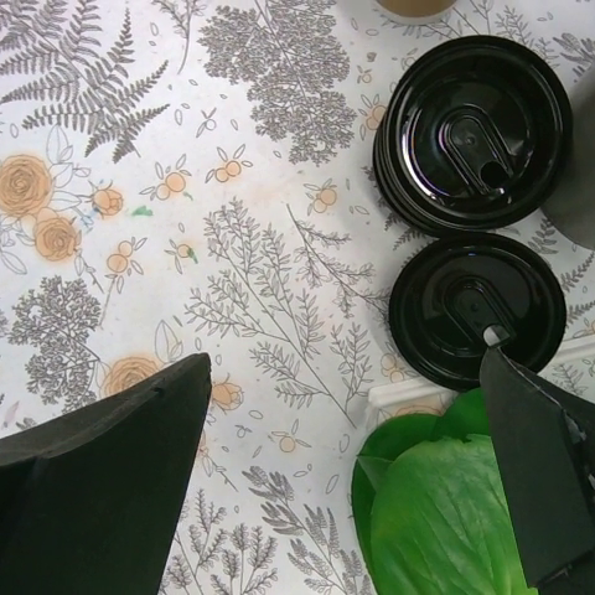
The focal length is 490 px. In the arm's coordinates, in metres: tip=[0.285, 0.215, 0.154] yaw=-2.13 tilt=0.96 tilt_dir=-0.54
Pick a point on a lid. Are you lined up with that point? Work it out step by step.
Lid: at (469, 294)
Where the gripper would land if it went straight down: (356, 356)
Error right in the picture ≈ 0.062 m
Error up in the picture ≈ 0.034 m
Picture right, in the arm's axes = (cos(yaw), sin(yaw)) = (cos(-2.13), sin(-2.13)) = (-0.531, -0.848)
Picture up, in the arm's axes = (-sin(yaw), cos(yaw)) = (0.848, -0.531)
Move = error right * picture right + error up * picture up = 0.062 * (-0.531, -0.848) + 0.034 * (0.848, -0.531) = (-0.004, -0.071) m
Goal = tip + move = (0.285, 0.215) + (-0.004, -0.071) = (0.281, 0.144) m
Length of the move = sqrt((-0.004)^2 + (-0.071)^2) = 0.071 m
Lined up (within 0.02 m)? 0.071 >= 0.02, so no
